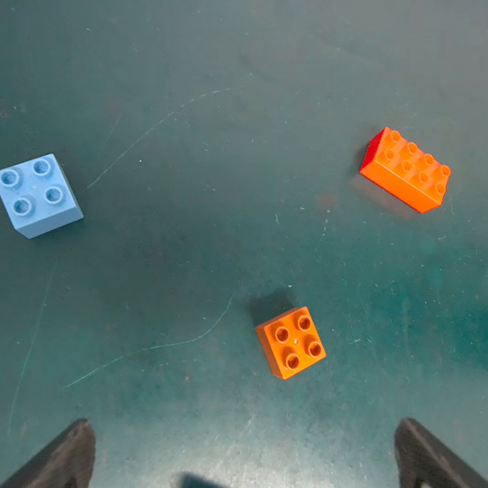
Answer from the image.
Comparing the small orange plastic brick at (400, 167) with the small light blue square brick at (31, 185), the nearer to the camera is the small light blue square brick.
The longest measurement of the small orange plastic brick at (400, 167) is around 65 millimetres.
